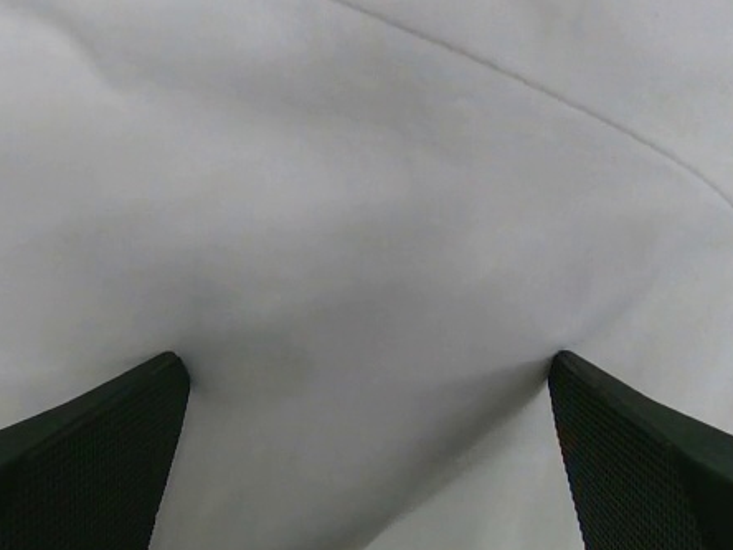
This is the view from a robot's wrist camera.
Input: What is the distance between the point at (482,494) and the cloth near (387,129), measured point to point (centimetres)? Tell me briefly.
Output: They're about 9.7cm apart.
Input: distance camera the cloth near (387,129)
Use centimetres. Tell me briefly.
Output: 14.9cm, roughly.
Input: Which is at a greater distance from the camera, the point at (0,316) or the point at (482,494)? Tell me briefly.
Output: The point at (482,494) is deeper.
